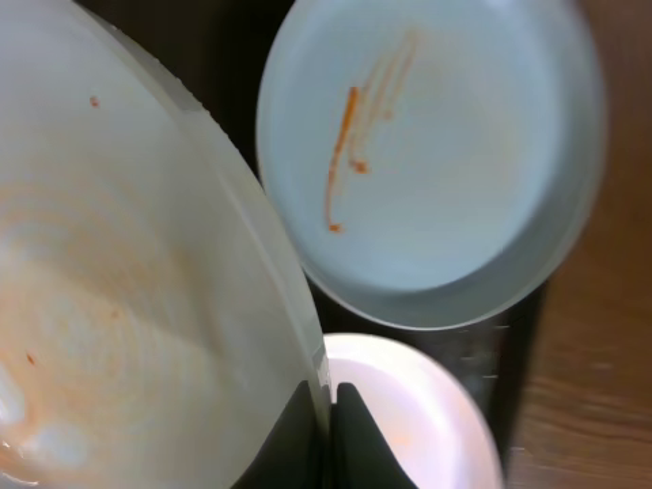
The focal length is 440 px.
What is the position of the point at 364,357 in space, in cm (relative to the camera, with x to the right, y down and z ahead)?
(1.9, 5.6, 21.9)

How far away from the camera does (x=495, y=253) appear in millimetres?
252

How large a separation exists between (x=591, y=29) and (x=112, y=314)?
334 mm

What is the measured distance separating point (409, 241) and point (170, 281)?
5.87 inches

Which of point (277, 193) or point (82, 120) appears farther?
point (277, 193)

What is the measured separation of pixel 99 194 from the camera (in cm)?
12.3

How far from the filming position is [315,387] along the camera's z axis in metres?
0.09

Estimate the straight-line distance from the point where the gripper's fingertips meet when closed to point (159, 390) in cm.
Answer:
6.2

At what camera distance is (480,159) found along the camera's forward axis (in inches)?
9.93

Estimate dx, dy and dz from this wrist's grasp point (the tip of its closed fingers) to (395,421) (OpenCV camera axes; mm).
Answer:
(38, 61, 141)

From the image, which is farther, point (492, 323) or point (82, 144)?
point (492, 323)

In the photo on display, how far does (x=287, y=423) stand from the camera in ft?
0.24

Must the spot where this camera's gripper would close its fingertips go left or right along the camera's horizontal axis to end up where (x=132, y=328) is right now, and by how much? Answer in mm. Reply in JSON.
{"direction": "left", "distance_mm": 57}

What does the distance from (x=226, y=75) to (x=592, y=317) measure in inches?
10.75

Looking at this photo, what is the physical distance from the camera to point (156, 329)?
0.418ft

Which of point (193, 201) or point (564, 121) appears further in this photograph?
point (564, 121)

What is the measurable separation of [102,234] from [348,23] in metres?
0.15

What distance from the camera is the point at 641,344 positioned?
309mm

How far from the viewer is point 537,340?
10.86 inches

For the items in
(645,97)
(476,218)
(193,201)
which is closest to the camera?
(193,201)

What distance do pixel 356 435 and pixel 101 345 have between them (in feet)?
0.32

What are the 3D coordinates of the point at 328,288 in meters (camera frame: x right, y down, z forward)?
(0.001, 0.022, 0.220)

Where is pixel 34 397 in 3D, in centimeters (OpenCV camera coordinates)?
(-9.5, 5.0, 14.3)

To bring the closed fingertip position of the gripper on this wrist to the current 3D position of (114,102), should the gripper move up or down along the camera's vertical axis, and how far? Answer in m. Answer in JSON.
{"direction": "up", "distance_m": 0.072}

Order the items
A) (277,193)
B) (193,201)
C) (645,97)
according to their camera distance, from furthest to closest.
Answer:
(645,97)
(277,193)
(193,201)

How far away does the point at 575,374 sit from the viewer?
0.29 metres

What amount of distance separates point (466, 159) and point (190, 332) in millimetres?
188
